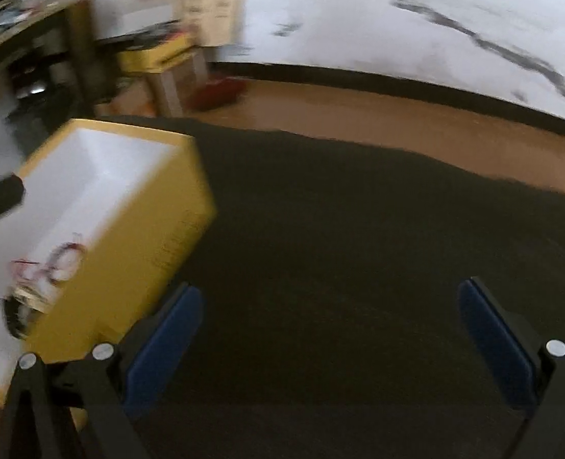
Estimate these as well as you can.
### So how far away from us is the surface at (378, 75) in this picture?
about 133.6 cm

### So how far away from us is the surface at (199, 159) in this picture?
about 44.6 cm

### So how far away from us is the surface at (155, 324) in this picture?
about 8.9 cm

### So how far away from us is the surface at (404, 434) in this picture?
about 19.8 cm

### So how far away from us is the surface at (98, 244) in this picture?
about 21.7 cm

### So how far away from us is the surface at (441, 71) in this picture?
about 119.4 cm

